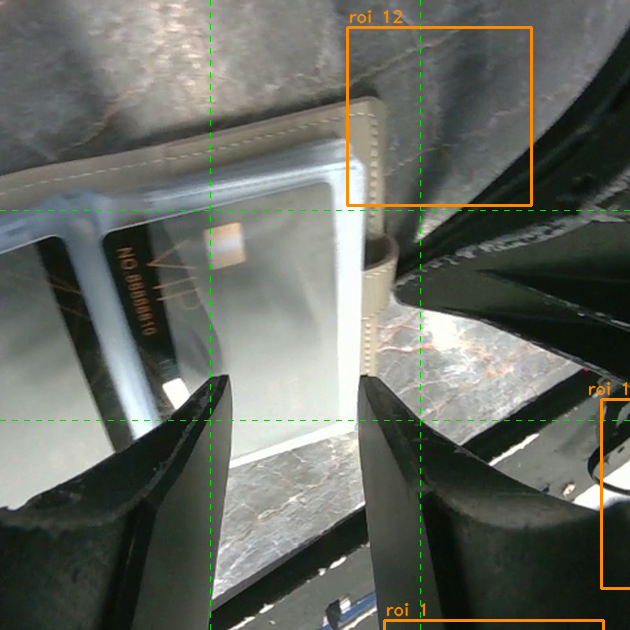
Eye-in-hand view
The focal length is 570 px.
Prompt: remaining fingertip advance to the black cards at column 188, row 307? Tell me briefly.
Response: Roughly 1.1 cm ahead of the tips.

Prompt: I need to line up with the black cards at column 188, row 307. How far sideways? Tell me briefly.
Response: Approximately 2.6 cm to the left.

